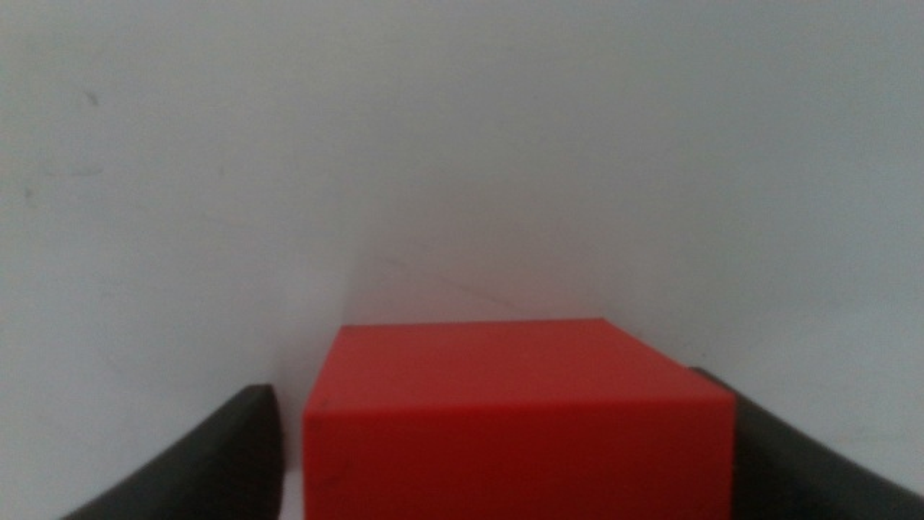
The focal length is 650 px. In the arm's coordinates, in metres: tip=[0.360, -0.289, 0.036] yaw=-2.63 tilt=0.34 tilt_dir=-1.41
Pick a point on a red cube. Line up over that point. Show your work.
Red cube: pixel (516, 419)
Going straight down, the gripper lands at: (489, 420)
Offset right in the picture ≈ -0.002 m
Offset up in the picture ≈ 0.011 m
Picture right, in the arm's axes = (cos(yaw), sin(yaw)) = (cos(-2.63), sin(-2.63)) = (-0.872, -0.490)
Picture up, in the arm's axes = (-sin(yaw), cos(yaw)) = (0.490, -0.872)
Move = offset right × picture right + offset up × picture up = -0.002 × (-0.872, -0.490) + 0.011 × (0.490, -0.872) = (0.007, -0.009) m
New position = tip + move = (0.360, -0.289) + (0.007, -0.009) = (0.367, -0.298) m
Distance to move = √(0.007² + (-0.009)²) = 0.011 m
Lined up before moving (within 0.02 m)? 0.011 < 0.02, so yes
